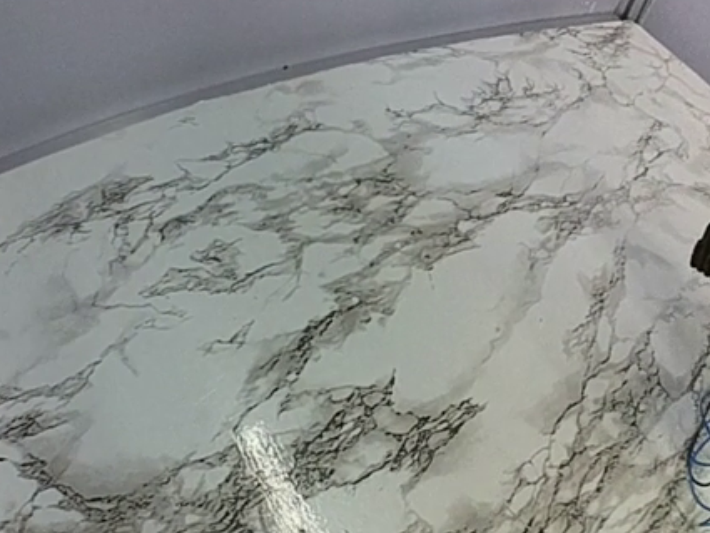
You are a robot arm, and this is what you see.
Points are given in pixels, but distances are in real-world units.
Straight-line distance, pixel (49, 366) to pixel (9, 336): 38 millimetres.
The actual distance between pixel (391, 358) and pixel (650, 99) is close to 451 millimetres.
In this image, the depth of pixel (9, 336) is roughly 305 millimetres.
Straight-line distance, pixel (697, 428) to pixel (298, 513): 272 millimetres.
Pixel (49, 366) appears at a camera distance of 299 millimetres.
